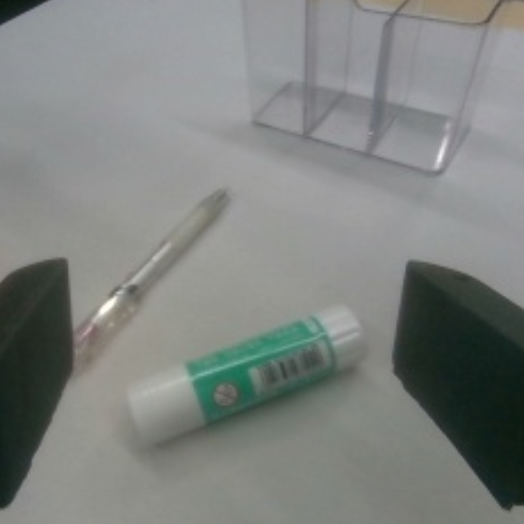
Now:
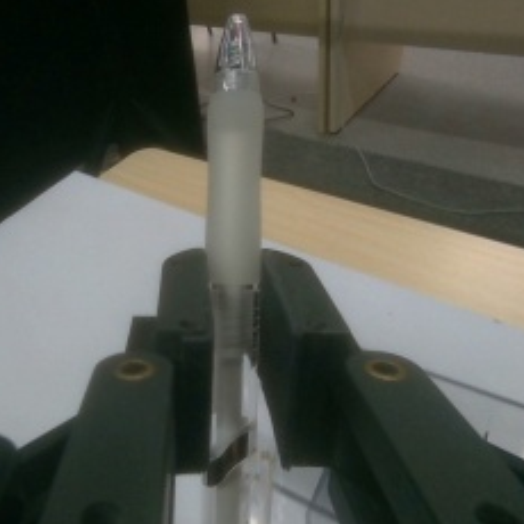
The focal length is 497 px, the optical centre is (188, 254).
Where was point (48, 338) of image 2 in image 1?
[115, 44]
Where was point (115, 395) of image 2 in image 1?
on the gripper
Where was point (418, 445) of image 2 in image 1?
on the gripper
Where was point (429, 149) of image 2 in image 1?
hidden
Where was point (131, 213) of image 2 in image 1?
out of view
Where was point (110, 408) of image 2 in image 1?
on the gripper
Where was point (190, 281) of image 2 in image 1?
on the gripper
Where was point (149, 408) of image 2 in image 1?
on the gripper
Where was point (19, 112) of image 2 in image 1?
out of view
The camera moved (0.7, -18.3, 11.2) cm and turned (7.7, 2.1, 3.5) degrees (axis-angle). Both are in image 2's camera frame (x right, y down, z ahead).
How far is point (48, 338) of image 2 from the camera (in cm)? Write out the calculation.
In image 1: (115, 44)
Lens distortion: small
Corrected for the turn = (115, 44) rotated by (-7.7, -2.1, -3.5) degrees = (90, 123)
Disparity in y = 123 − 338 = -215 px
Pixels from centre = 123 − 254 = -131 px
Depth = (focal length × move down − pixels from centre × move ahead) ÷ disparity = (497 × (-18.3) − (-131) × 11.2) ÷ (-215) = (-9095.1 − (-1467.2)) ÷ (-215) = -7627.9 ÷ (-215) = 35.5 cm
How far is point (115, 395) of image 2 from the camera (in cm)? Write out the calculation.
In image 1: it moves with the camera, so can't triangulate
Depth by eye ≈ 6.1 cm
